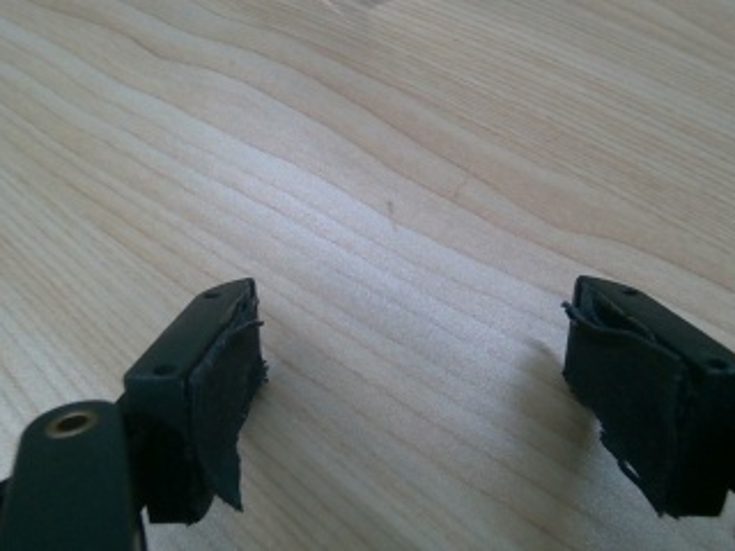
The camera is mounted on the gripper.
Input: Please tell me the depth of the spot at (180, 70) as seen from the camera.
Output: 15.8 centimeters
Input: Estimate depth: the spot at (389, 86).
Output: 15.3 centimeters
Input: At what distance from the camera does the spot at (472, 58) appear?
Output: 16.0 centimeters
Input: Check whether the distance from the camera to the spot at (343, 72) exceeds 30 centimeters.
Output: No
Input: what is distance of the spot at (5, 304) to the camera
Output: 11.6 centimeters
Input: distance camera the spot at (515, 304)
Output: 11.5 centimeters
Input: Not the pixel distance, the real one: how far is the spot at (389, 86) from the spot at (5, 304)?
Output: 11.8 centimeters
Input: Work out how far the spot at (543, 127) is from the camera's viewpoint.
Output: 14.4 centimeters
